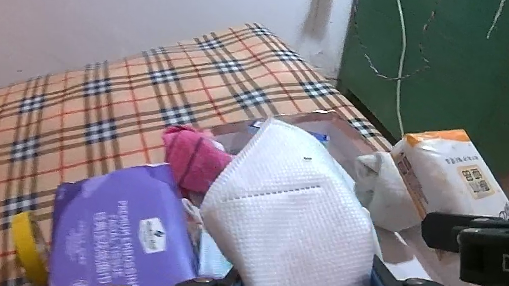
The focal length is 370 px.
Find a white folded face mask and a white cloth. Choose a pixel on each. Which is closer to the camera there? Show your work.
White folded face mask: at (292, 218), depth ~ 12.9 cm
White cloth: at (381, 188), depth ~ 31.5 cm
Compare the depths: 12.9 < 31.5
Closer: white folded face mask
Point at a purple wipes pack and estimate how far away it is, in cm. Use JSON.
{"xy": [123, 233], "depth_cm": 20.9}
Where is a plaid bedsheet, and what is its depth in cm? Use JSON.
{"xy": [113, 98], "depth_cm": 42.7}
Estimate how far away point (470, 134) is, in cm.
81.0
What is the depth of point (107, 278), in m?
0.184
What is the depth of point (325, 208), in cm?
13.4
